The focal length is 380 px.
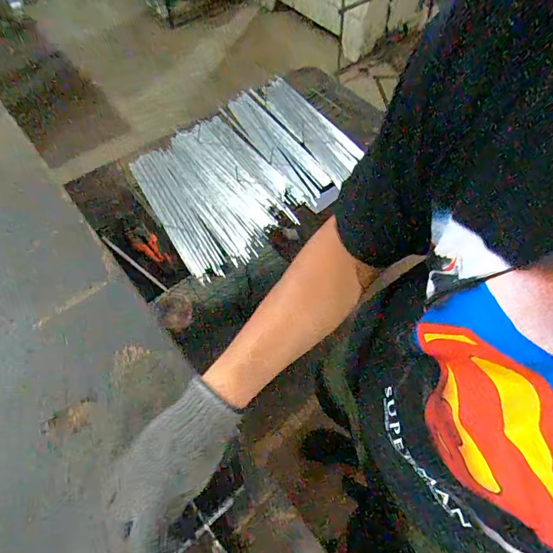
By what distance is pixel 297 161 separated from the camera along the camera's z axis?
2.917 ft

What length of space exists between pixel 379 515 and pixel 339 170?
0.69 metres

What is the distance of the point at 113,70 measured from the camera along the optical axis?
28.71 inches

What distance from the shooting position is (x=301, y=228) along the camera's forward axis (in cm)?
79.5

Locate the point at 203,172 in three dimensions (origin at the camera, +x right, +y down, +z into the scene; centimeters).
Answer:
(-16.4, -23.4, 86.1)

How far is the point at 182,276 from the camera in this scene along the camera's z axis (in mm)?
753

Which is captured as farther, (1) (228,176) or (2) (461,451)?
(1) (228,176)

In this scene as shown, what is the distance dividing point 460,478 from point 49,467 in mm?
452

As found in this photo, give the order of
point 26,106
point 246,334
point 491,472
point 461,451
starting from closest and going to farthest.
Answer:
1. point 491,472
2. point 461,451
3. point 246,334
4. point 26,106

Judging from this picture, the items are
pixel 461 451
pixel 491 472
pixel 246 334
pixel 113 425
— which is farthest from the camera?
pixel 113 425

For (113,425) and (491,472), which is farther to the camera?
(113,425)

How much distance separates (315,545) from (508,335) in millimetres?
347

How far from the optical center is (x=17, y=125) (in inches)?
28.56

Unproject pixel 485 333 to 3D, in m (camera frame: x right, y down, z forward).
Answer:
(0.120, 0.033, 0.219)

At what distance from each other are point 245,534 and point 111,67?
2.593ft

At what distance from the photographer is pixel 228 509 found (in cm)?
41.8

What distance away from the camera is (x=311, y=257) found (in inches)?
16.40

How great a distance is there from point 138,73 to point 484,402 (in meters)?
0.81

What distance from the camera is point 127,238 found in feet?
2.52

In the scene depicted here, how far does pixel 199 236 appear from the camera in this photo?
789 mm

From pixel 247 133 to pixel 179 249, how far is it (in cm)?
33.7

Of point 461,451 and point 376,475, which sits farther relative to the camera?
point 376,475

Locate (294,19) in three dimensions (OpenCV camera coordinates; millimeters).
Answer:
(54, -776, 1155)
